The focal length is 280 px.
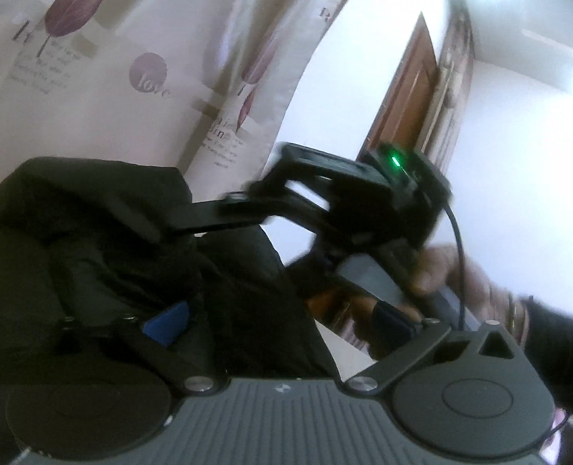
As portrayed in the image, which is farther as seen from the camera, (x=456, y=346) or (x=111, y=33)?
(x=111, y=33)

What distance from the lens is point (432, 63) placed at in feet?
4.238

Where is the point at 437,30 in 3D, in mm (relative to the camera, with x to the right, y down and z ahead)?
(962, -1291, 1233)

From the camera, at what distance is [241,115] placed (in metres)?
0.542

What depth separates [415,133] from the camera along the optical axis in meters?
1.405

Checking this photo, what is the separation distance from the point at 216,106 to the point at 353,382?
0.599 m

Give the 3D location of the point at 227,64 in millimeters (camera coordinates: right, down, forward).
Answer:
(-125, -363, 515)

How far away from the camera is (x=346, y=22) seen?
72.4 cm

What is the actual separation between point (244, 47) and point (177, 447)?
63.9cm

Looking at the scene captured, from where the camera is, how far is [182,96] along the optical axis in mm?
483

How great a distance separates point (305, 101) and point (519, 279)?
5.563ft

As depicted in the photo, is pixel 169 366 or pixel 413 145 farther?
pixel 413 145

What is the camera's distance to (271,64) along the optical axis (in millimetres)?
553

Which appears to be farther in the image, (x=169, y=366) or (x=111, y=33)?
(x=111, y=33)

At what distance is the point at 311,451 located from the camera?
3.9 cm

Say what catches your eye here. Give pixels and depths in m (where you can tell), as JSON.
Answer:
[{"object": "large black garment", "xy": [98, 248]}, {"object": "brown wooden door", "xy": [406, 98], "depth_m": 1.187}]

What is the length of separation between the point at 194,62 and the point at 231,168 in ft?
0.849

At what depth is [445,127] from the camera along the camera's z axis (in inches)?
54.38
